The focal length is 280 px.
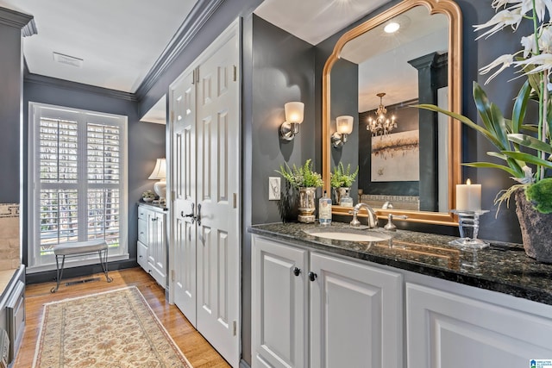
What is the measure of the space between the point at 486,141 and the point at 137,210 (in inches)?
169

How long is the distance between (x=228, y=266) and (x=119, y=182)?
3018 mm

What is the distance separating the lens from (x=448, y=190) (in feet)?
4.29

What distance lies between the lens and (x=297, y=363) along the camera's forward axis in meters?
1.33

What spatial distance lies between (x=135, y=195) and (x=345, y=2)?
3.84m

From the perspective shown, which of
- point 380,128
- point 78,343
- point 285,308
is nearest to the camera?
point 285,308

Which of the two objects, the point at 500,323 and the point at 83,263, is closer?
the point at 500,323

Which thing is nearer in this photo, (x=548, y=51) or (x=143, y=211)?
(x=548, y=51)

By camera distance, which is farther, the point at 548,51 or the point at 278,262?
the point at 278,262

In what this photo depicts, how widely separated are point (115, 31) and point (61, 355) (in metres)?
2.64

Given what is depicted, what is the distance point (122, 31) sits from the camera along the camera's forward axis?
2.49 meters

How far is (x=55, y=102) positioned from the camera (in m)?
3.62

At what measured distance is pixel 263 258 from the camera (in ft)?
5.17

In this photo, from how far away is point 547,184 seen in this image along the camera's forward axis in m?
0.77

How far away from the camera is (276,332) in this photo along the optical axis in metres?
1.48

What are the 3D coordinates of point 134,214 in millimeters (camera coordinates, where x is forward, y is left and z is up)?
(4203, 2141, -455)

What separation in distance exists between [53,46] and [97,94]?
45.4 inches

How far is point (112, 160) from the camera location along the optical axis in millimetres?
4039

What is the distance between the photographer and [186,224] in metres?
2.52

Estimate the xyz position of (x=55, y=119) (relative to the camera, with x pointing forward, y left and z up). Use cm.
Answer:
(362, 286, 84)

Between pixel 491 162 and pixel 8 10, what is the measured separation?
3.41m

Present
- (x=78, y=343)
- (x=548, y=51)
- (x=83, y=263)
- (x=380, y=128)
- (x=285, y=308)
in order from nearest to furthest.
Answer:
(x=548, y=51)
(x=285, y=308)
(x=380, y=128)
(x=78, y=343)
(x=83, y=263)

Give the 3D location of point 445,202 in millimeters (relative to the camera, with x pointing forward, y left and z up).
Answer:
(1326, -807, -90)
